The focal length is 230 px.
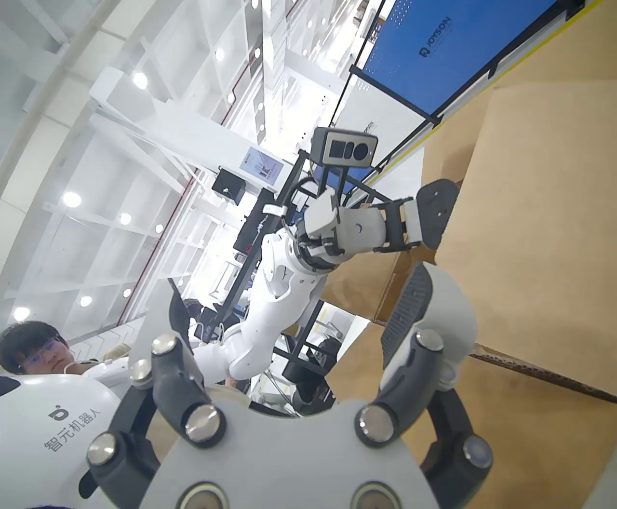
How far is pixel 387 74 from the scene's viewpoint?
2202 mm

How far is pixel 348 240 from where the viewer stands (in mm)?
215

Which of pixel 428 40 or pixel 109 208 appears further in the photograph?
pixel 109 208

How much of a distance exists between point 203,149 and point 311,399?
3670mm

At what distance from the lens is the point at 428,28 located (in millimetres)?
1676

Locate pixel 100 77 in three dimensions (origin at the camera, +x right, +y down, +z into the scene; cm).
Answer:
(-245.4, -217.0, 259.0)

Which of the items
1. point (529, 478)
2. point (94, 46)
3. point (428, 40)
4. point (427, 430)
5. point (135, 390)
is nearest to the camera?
point (135, 390)

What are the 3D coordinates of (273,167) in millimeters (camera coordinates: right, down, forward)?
(-465, -1358, 3651)

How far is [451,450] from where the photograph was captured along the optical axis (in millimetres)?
64

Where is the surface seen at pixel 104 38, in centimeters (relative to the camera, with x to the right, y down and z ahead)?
(-240.6, -265.1, 250.5)

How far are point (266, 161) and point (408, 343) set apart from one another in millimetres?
3900

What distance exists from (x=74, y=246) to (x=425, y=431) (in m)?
4.985

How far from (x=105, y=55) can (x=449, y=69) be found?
151.09 inches

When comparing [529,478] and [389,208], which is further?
[389,208]

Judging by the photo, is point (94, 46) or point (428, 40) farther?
point (94, 46)

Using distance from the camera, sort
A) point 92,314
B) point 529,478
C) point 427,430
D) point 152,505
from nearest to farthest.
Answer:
point 152,505, point 529,478, point 427,430, point 92,314

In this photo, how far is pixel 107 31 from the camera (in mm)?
2494

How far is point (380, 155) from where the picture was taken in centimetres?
340.1

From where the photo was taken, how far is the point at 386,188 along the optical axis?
300.4 centimetres

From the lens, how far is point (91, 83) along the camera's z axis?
2.582 m

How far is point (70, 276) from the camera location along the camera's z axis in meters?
3.624

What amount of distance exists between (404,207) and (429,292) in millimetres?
156

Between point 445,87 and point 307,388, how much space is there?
2.834 metres
